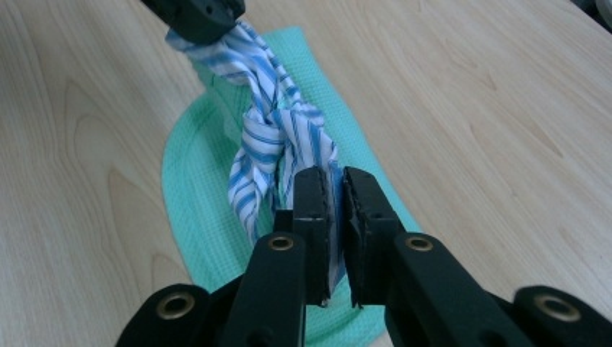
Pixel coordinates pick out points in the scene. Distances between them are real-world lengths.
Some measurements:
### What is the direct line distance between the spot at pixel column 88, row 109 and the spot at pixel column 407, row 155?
About 20.5 centimeters.

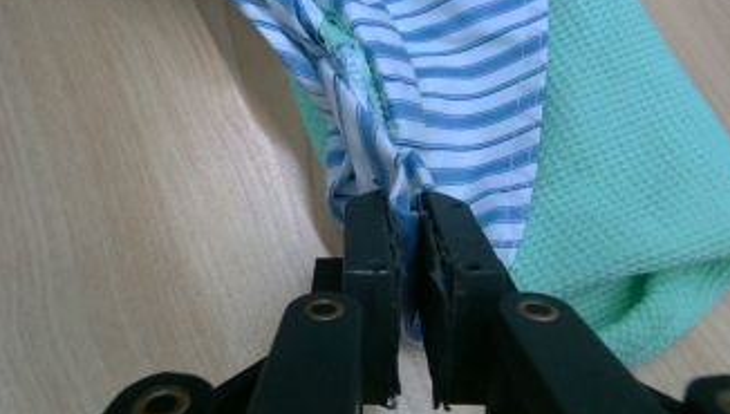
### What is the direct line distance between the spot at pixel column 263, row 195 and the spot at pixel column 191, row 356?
About 4.4 centimeters.

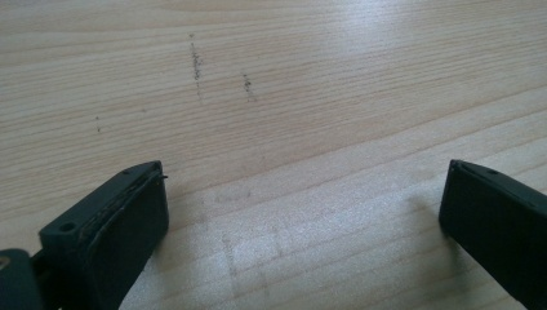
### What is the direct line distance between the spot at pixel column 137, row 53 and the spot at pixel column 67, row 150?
About 5.5 centimeters.

